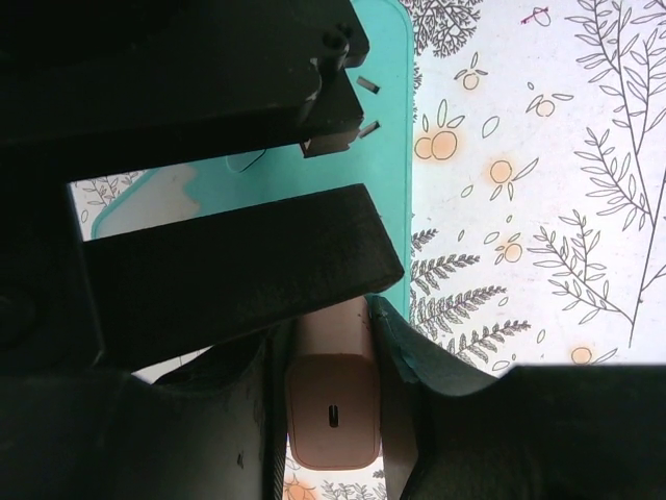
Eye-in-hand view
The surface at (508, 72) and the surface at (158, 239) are 13.8 cm apart.
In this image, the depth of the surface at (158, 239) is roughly 6.6 cm.
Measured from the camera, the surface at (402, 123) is 13.4 cm away.
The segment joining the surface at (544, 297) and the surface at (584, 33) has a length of 9.9 cm.
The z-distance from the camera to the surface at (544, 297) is 17.1 cm.
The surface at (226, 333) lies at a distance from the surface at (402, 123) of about 9.7 cm.
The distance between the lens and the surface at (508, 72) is 14.7 cm.
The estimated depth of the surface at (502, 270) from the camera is 17.1 cm.
